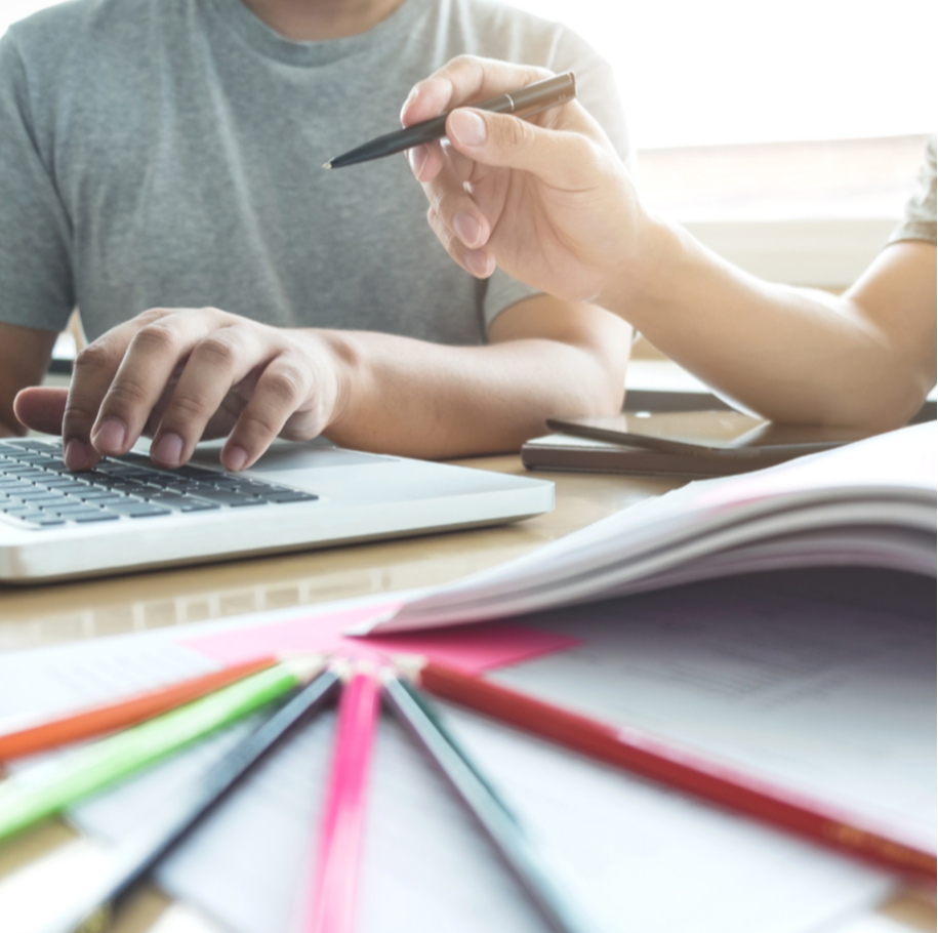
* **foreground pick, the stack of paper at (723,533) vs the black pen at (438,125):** The stack of paper
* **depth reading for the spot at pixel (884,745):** 455 mm
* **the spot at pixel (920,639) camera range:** 513 mm
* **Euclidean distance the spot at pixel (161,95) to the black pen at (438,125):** 436 mm
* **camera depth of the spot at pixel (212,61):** 1134 mm
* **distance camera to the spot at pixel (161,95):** 1123 mm
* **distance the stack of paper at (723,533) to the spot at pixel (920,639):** 89 mm
